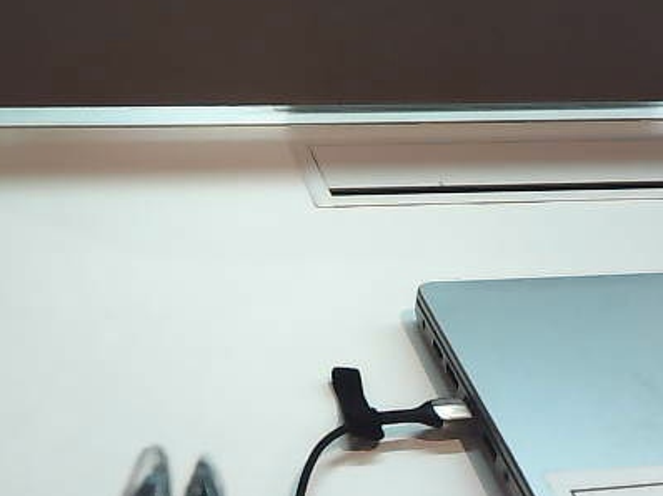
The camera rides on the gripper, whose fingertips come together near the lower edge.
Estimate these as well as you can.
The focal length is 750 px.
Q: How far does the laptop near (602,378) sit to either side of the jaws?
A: It comes to 6.4 inches to the right.
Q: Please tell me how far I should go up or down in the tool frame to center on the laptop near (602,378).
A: You'd move 6.3 inches down.
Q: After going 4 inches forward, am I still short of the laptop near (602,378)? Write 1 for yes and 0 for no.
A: 1
